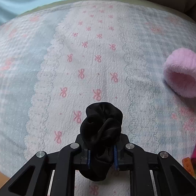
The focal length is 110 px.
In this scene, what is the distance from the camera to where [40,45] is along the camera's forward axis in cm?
24.1

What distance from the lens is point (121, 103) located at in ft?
0.55

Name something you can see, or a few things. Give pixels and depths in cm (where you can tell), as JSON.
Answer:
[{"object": "pink fleece band", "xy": [185, 72]}, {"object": "black scrunchie", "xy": [101, 128], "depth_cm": 9.2}]

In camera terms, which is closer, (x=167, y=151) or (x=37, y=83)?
(x=167, y=151)

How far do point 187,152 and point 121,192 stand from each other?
0.401ft

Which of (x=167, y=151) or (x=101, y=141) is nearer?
(x=101, y=141)

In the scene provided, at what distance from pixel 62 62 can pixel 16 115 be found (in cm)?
14.1

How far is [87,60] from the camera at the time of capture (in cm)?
20.4

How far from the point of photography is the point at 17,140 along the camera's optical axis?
154mm

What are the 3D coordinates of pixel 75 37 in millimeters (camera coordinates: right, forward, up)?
(-54, 235, 142)

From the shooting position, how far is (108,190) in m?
0.12

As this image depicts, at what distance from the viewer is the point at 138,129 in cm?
15.0

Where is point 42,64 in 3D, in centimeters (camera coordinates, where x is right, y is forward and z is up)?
(-12.0, 21.2, 7.1)

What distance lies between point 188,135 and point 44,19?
52.9 centimetres

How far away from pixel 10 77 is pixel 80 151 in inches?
10.06

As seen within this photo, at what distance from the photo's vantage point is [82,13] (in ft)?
0.94

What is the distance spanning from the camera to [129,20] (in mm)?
252

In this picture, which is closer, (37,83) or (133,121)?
(133,121)
